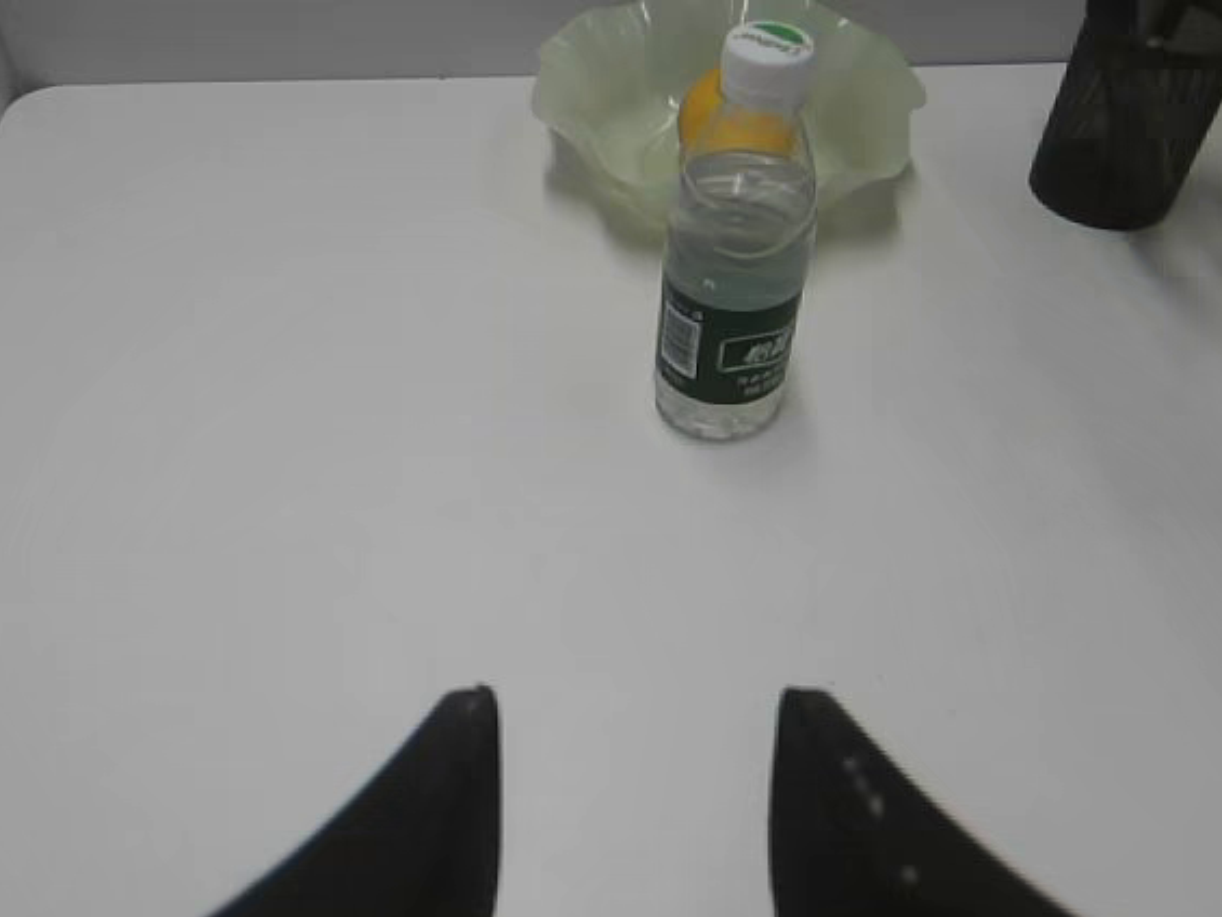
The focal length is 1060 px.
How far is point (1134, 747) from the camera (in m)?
0.381
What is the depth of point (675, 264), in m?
0.420
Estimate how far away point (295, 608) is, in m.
0.409
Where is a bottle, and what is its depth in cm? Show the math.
Location: (742, 226)
Edges: (672, 216), (812, 244)
Size in pixels = √((812 − 672)² + (244 − 216)²) = 143 px
Real size ≈ 5.4 cm
Depth = focal length × real size ÷ size in pixels = 1060 × 5.4 ÷ 143 = 40.0 cm
